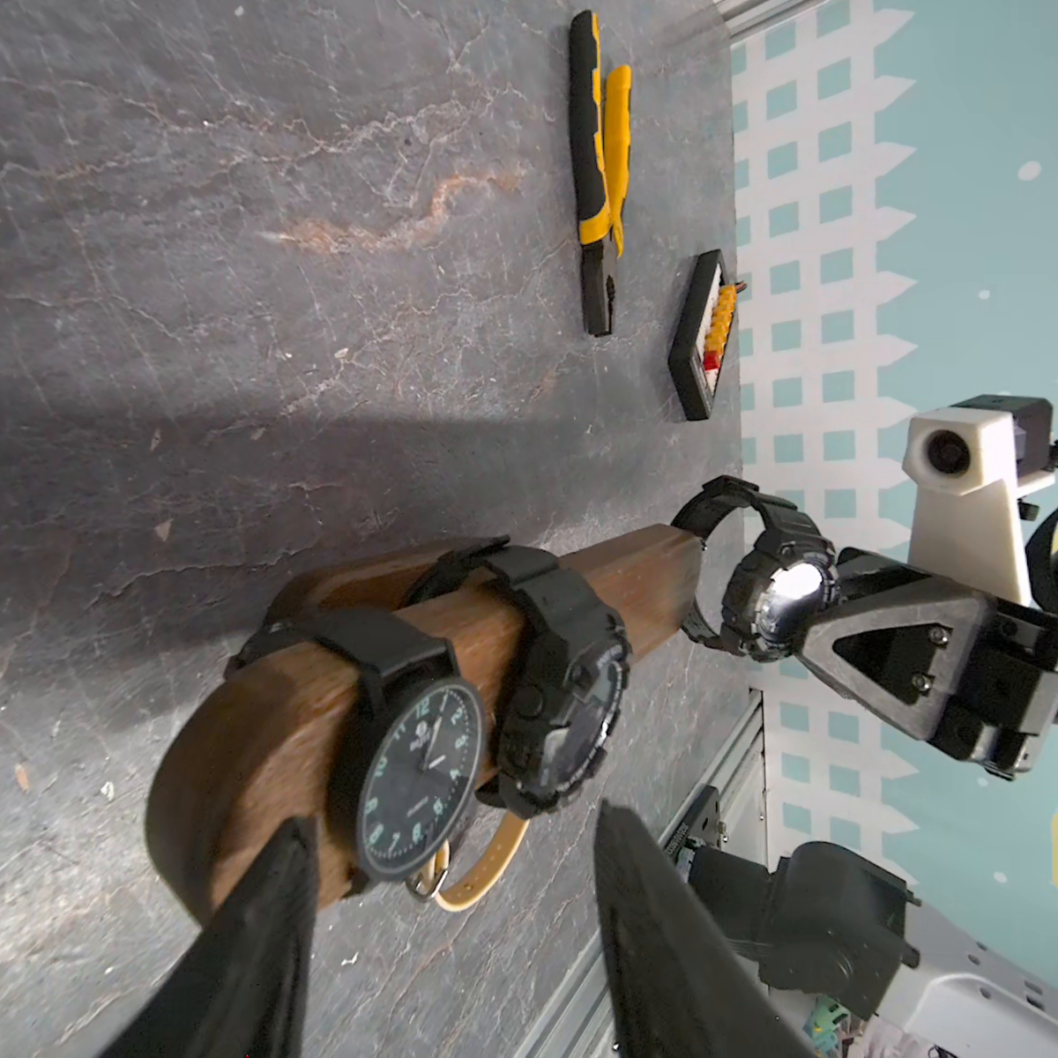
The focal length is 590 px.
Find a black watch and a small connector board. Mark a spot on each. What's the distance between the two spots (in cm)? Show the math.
Black watch: at (785, 585), depth ≈ 25.7 cm
Small connector board: at (708, 306), depth ≈ 51.3 cm
Gap in the image plane ≈ 21.2 cm
Depth gap = 51.3 − 25.7 = 25.6 cm
Total distance = √(gap in the image plane² + depth gap²) = √(21.2² + 25.6²) = 33.2 cm
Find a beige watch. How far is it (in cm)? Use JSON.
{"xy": [456, 897], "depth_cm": 25.2}
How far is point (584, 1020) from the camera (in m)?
0.371
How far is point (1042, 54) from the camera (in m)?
0.531
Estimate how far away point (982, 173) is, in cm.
56.3
